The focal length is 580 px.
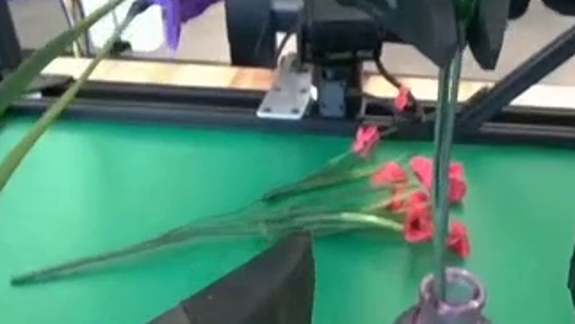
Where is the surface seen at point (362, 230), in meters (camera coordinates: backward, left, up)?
(-0.483, -0.064, -0.057)

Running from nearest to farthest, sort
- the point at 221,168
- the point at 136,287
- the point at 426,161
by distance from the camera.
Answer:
the point at 136,287
the point at 426,161
the point at 221,168

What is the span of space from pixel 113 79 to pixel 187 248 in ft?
1.135

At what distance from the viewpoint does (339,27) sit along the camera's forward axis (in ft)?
1.855

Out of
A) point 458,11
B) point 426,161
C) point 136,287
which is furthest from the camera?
point 426,161

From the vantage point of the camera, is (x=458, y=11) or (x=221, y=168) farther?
(x=221, y=168)

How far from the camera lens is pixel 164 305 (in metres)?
0.429

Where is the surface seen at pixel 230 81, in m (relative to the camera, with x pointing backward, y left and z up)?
(-0.758, 0.069, 0.103)

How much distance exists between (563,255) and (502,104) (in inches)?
7.62

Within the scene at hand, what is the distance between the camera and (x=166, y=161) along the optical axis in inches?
23.45

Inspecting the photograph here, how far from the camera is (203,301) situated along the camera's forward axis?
78 millimetres

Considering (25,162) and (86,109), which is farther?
(86,109)

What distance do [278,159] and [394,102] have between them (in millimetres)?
148

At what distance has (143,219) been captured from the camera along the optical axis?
1.698 feet

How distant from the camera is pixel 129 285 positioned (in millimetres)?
449

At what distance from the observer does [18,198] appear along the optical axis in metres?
0.554

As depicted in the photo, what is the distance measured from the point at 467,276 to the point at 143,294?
0.266 metres

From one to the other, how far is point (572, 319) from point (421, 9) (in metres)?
0.311

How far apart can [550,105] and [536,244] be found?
0.896 ft

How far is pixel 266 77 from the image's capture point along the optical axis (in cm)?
77.1

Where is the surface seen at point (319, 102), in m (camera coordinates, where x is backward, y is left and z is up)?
(-0.633, -0.037, 0.065)

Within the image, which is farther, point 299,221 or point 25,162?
point 25,162

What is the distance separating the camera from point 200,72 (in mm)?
777
